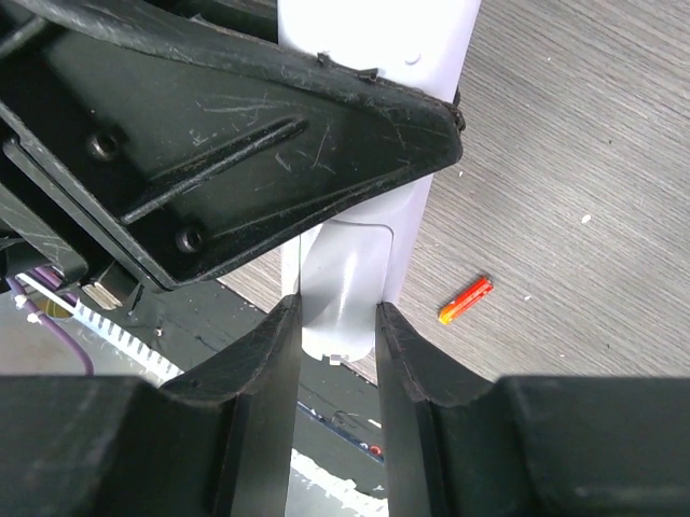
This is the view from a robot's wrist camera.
**Question:** How far does the spot at column 189, row 200 lie from the point of view of this shot? Measure in metres. No need to be exact.
**Answer:** 0.11 m

**Question:** Which one is more in the foreground, the spot at column 290, row 158 or the spot at column 192, row 413?
**Answer:** the spot at column 192, row 413

**Question:** what depth is the spot at column 240, row 172 at
Measure in metres. No need to be exact.
**Answer:** 0.10 m

**Question:** Tell me which of the spot at column 185, row 309 and the spot at column 44, row 346 is more distant from the lens.
**Answer:** the spot at column 44, row 346

**Question:** camera to the spot at column 7, row 169 distance pls
Measure in metres. No need to be exact.
**Answer:** 0.09 m

**Question:** How far apart are the spot at column 290, row 158 and the spot at column 189, row 200 in real space, point to point? Measure in metres. No need to be exact.
**Answer:** 0.03 m

